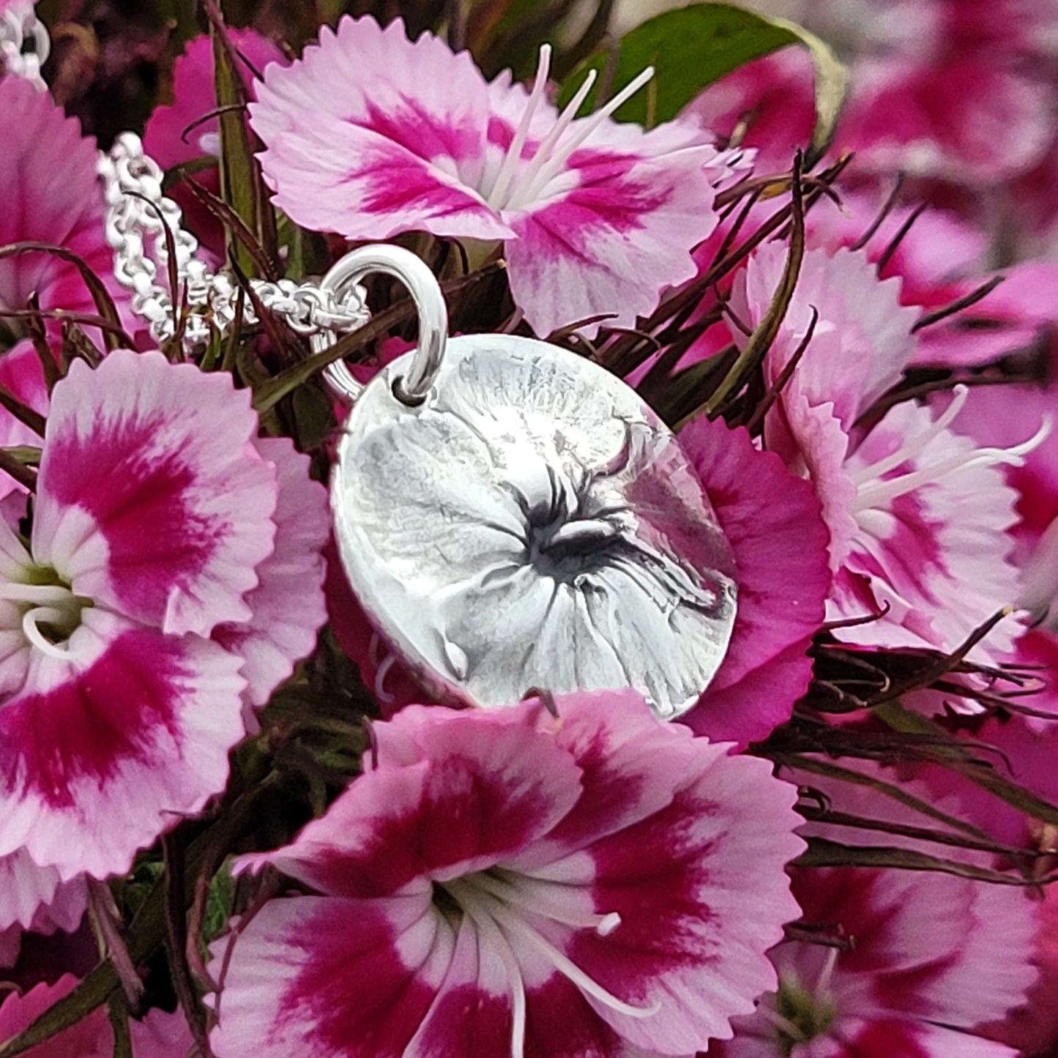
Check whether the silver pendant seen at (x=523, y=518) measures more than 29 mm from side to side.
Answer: No.
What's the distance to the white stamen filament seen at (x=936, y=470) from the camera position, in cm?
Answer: 9.1 cm.
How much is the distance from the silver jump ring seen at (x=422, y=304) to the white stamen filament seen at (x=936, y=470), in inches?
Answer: 1.0 in.
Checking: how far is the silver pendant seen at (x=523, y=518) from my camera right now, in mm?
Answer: 80 mm.
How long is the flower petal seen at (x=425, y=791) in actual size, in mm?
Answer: 13 mm.
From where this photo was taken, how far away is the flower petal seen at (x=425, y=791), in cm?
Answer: 7.3 cm.
